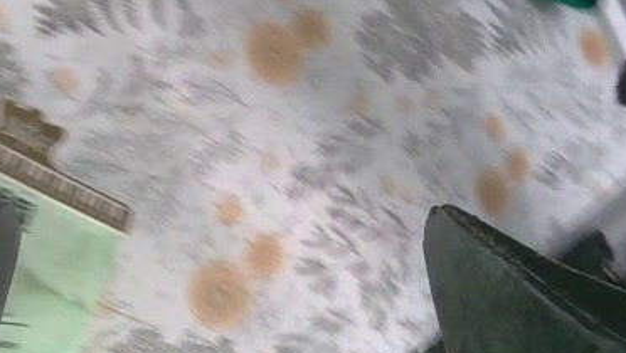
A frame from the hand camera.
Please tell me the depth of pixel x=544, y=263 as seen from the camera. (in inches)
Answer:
4.6
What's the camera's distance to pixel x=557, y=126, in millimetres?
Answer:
668
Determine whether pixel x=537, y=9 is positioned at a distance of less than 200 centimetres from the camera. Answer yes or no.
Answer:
Yes.
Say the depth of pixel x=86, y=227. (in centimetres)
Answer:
37.0
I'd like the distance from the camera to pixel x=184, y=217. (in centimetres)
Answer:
44.7
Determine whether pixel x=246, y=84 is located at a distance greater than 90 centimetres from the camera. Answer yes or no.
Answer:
No.
